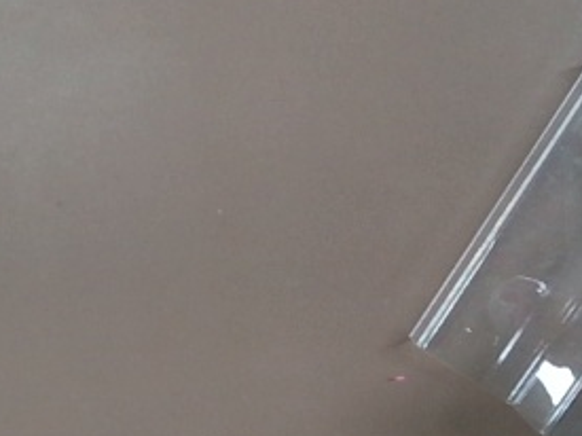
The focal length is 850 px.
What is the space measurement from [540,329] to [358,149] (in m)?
0.178

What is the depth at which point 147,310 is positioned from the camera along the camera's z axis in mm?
594

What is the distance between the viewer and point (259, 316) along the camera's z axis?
1.954ft

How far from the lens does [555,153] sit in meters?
0.581

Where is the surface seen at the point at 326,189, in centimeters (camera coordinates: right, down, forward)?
(2.4, -1.9, 58.8)

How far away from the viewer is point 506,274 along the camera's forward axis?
1.941 feet

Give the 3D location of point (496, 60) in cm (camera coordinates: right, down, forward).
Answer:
(13.5, -10.4, 58.1)

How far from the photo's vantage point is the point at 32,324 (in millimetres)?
594

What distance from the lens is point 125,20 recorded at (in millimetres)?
576

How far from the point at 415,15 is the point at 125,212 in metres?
0.237

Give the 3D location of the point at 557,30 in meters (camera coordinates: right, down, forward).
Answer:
(0.174, -0.122, 0.579)

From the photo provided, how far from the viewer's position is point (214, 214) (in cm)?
58.9

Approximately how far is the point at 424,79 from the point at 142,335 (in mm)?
264

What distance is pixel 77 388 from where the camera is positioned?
599mm

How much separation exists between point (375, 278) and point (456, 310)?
0.060 meters

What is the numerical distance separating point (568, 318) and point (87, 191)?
0.345 m

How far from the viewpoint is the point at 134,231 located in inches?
23.23

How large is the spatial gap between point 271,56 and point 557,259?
24.0 centimetres
